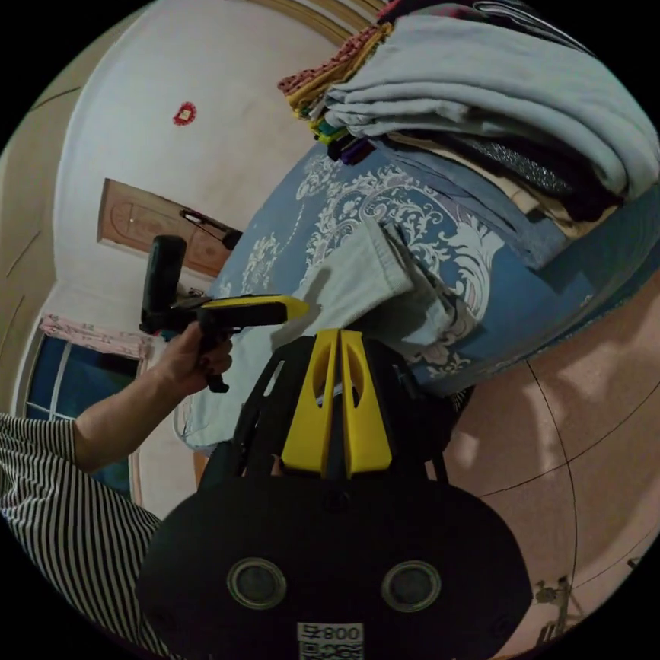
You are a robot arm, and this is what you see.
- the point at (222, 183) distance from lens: 218.2cm.
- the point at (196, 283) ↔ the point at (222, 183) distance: 175.8cm.
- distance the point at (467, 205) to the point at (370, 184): 28.7cm.
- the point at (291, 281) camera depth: 56.6cm.
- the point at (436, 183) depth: 25.3cm.
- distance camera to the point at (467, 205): 22.3cm.
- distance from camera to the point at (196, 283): 323.9cm.
